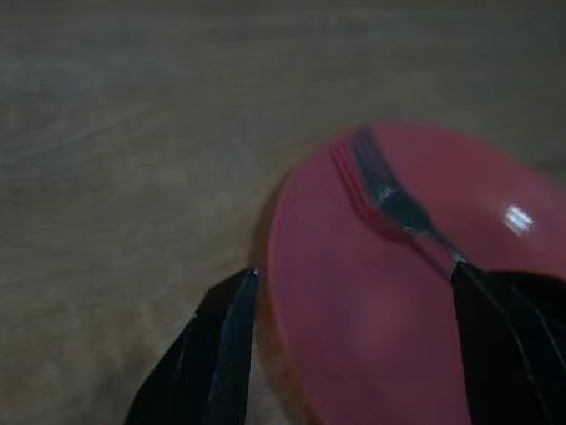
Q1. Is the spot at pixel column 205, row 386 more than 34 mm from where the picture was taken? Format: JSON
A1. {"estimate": true}

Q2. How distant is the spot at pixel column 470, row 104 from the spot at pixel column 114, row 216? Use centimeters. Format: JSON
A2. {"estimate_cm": 24}

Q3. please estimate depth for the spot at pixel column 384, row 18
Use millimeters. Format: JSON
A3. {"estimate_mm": 357}

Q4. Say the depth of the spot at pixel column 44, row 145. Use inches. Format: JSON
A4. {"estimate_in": 8}

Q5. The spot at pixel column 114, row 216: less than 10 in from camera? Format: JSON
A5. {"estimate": true}

